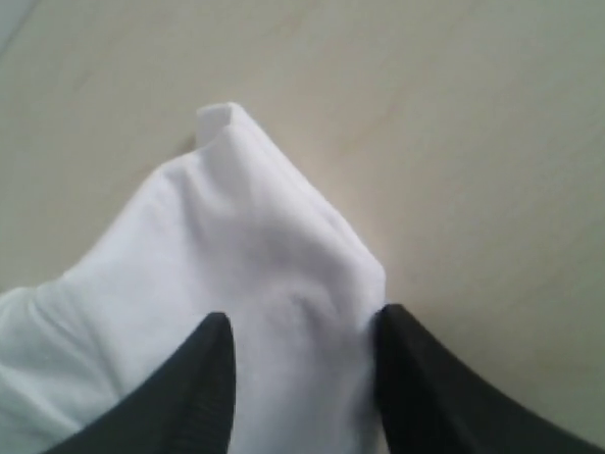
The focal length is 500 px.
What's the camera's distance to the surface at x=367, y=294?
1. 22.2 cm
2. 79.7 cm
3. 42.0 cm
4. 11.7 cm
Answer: 4. 11.7 cm
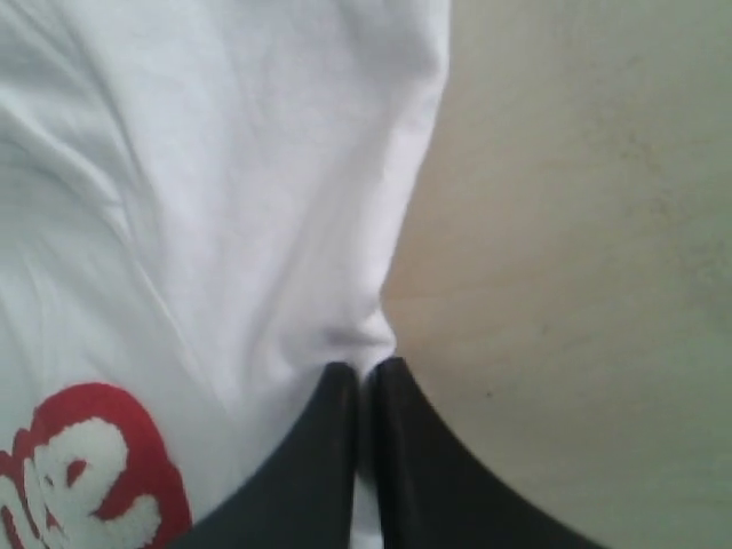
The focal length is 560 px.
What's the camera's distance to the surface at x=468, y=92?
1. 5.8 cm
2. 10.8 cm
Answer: 2. 10.8 cm
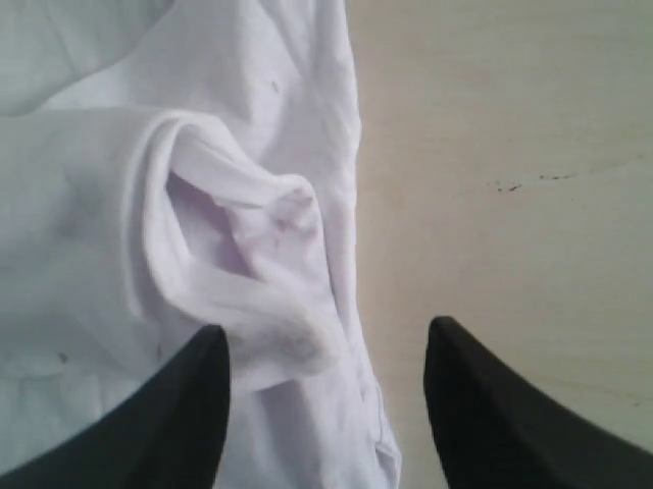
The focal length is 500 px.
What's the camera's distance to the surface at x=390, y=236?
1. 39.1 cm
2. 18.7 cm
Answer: 2. 18.7 cm
